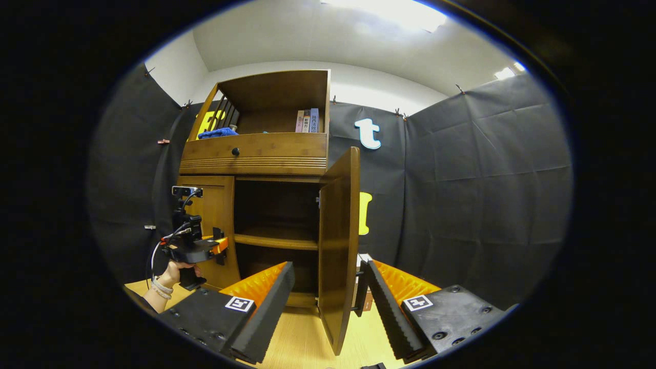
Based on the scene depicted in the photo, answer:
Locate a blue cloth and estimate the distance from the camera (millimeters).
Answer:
(218,133), 494 millimeters

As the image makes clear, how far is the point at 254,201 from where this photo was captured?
766 mm

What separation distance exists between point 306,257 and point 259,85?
1.048m

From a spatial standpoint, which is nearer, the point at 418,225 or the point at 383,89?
the point at 418,225

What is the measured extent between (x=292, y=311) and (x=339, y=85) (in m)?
2.020

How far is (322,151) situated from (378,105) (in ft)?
3.937

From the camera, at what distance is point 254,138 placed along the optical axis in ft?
1.521

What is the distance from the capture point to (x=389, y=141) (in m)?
1.124

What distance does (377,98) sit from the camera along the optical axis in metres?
1.358

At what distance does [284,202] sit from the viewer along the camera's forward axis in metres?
0.790

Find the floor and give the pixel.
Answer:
(307,343)

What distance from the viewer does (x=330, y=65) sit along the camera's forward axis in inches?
65.42

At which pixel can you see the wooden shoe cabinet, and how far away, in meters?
(256, 159), 0.449 meters

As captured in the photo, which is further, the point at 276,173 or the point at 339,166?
the point at 276,173

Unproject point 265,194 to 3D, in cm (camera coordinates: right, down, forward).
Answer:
(-31.8, 3.4, 78.2)

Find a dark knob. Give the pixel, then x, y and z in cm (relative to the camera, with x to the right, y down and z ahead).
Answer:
[235,151], at (-28.4, -12.8, 43.1)

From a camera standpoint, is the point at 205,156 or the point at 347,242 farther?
the point at 205,156

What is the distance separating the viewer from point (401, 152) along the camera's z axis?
112.4cm

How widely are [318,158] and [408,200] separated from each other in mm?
851

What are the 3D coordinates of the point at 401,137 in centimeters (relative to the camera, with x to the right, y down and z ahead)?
(57.0, -46.0, 115.2)

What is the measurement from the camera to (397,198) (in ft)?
3.559
